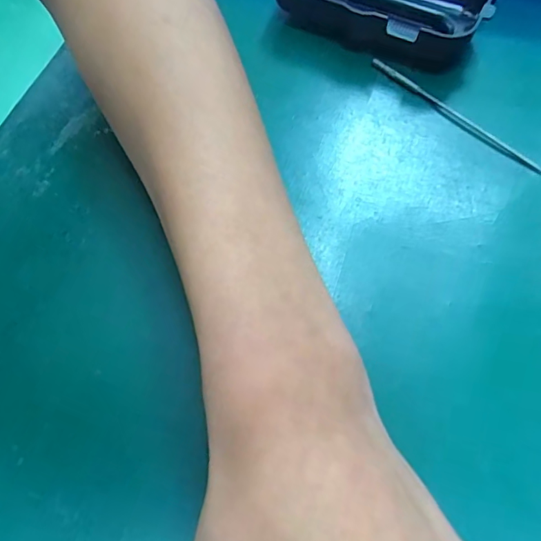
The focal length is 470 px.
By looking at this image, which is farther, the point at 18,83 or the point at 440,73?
the point at 18,83

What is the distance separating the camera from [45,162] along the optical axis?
8.70 inches

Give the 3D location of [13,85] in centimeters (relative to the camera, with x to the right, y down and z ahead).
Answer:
(-88.5, -63.5, 153.3)

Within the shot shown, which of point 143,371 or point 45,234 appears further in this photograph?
point 45,234

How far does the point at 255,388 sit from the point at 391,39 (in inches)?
7.63

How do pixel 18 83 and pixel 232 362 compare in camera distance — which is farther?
pixel 18 83

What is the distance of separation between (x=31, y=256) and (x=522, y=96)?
0.808 ft

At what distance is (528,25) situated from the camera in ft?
0.814

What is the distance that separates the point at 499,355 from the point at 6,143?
0.241 m

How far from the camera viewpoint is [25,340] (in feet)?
0.612

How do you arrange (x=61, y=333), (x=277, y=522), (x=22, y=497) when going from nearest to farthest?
(x=277, y=522) < (x=22, y=497) < (x=61, y=333)

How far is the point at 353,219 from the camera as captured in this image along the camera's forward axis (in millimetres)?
205

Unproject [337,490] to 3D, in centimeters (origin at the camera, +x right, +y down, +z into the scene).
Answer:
(1.7, 5.5, 12.2)

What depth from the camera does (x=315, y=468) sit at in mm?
125

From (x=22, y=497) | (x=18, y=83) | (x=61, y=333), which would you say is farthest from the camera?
(x=18, y=83)

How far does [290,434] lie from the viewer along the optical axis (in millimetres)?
128

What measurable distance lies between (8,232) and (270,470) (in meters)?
0.161

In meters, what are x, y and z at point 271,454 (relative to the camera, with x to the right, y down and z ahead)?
(0.000, 0.048, 0.126)

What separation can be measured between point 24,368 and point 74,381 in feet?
0.069

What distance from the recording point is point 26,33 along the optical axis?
1494 millimetres

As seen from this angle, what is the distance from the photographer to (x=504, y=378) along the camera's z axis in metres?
0.178

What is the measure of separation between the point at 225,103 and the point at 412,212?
0.305ft

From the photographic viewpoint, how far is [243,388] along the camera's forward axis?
132mm
